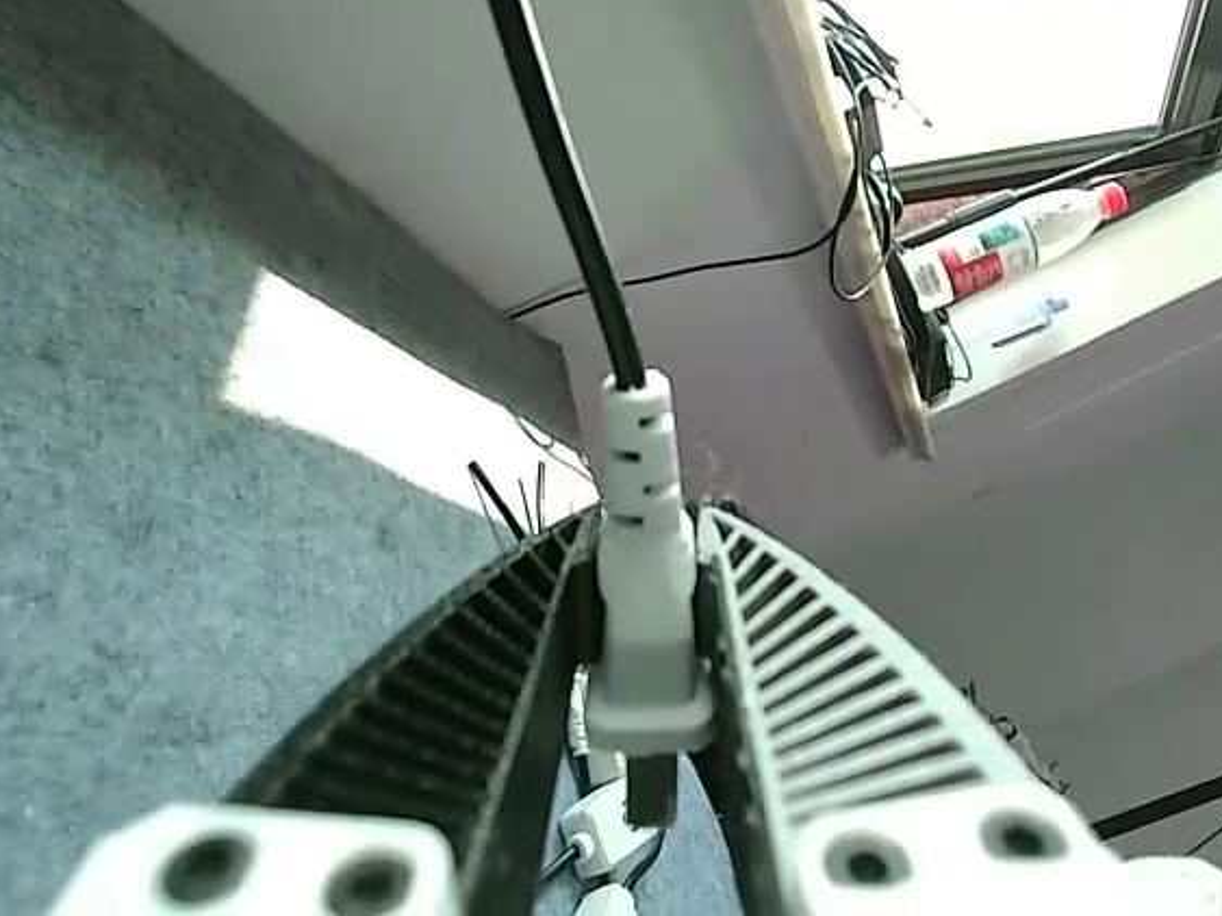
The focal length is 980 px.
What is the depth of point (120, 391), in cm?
30.7
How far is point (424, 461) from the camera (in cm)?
45.5
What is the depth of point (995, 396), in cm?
106.2
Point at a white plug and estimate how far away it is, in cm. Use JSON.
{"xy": [597, 828], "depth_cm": 39.3}
